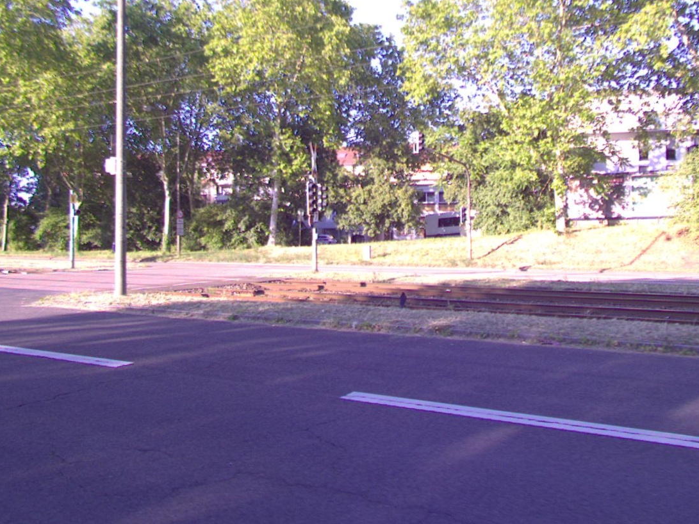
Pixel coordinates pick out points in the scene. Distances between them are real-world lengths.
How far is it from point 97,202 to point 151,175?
680 inches

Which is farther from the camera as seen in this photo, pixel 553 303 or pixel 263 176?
pixel 263 176

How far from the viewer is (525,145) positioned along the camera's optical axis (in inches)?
1418

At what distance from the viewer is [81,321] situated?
11.7m

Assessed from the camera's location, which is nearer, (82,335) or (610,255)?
(82,335)

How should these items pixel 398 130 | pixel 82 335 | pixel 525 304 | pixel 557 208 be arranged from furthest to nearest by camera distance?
pixel 398 130
pixel 557 208
pixel 525 304
pixel 82 335

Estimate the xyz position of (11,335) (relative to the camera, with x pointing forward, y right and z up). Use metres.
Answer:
(10.30, -5.08, -1.06)

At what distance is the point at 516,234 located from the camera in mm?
40942

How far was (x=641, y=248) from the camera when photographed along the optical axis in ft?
106

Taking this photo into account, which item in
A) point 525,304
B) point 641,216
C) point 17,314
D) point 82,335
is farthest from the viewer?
point 641,216

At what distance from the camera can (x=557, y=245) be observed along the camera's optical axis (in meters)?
34.2

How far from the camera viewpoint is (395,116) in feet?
170

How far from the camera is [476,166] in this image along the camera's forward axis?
130 ft

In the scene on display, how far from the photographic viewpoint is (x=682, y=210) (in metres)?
36.6

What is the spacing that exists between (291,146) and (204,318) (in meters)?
33.5

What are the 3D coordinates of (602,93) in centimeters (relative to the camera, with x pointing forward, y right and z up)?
(3894, 1613, 1044)

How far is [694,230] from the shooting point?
30.1m

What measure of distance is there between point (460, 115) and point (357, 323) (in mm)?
40229

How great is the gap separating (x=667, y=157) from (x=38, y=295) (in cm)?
5403

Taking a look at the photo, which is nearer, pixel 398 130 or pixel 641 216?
pixel 641 216

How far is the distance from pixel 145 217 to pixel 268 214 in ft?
66.3

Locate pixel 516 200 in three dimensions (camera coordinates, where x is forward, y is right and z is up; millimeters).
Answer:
(40496, 10844, 3910)

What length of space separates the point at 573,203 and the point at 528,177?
698 cm
